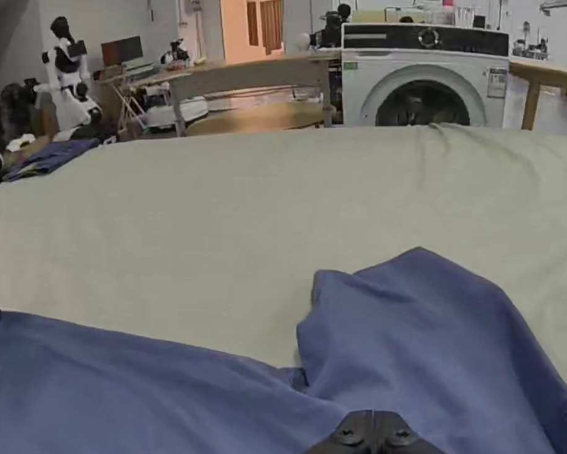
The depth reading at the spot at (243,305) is 32.4 cm.
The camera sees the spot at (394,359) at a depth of 22.5 cm.
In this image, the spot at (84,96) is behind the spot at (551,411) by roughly 316.7 cm.
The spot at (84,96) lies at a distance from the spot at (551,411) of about 421.3 cm.
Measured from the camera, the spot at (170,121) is 368.3 cm away.
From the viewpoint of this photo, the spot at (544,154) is 56.8 cm away.
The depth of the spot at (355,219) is 43.0 cm.
